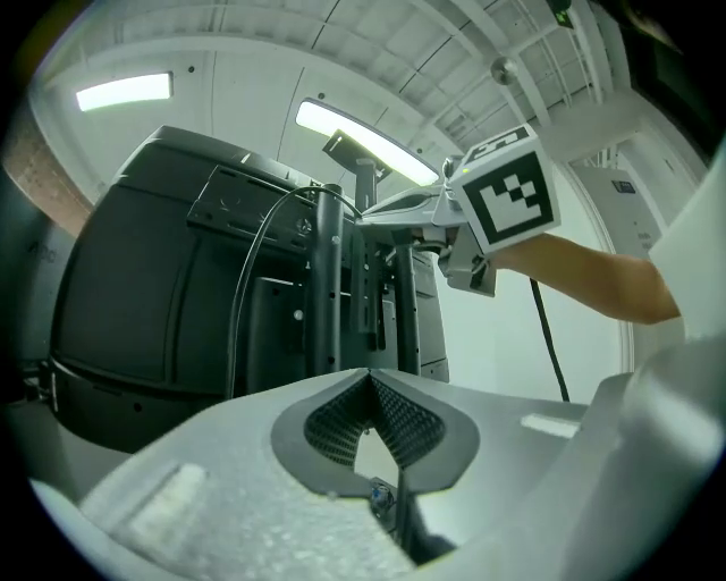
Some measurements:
Prompt: Find the depth of point [272, 310]. Give it in centimeters. Digits only.
Response: 27.0

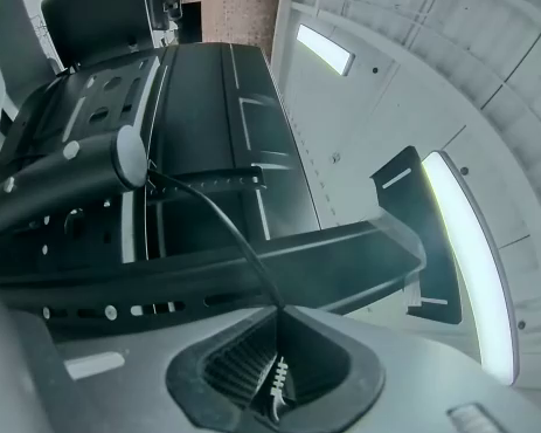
Prompt: Find the depth of point [335, 301]. Give it in centimeters. Digits only.
Response: 13.6

